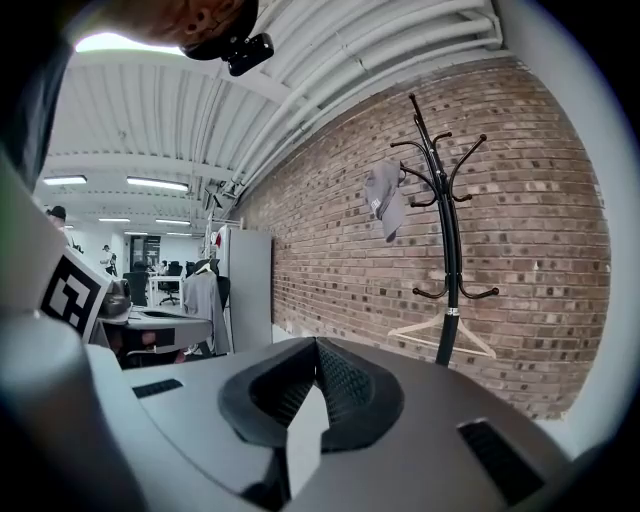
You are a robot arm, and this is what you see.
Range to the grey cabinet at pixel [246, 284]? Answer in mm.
1596
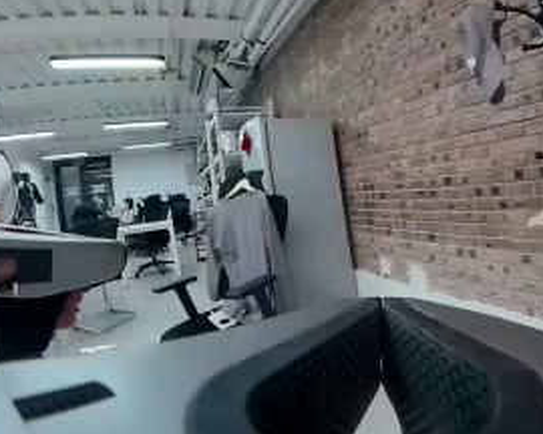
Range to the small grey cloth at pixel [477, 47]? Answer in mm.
563
